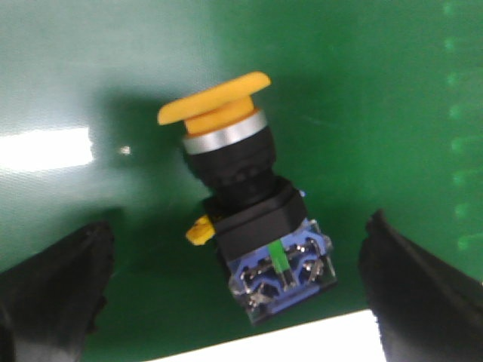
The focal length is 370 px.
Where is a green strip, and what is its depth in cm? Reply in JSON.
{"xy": [275, 248], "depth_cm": 12.1}
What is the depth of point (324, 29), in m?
0.15
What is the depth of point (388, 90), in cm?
15.7
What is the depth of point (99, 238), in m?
0.10
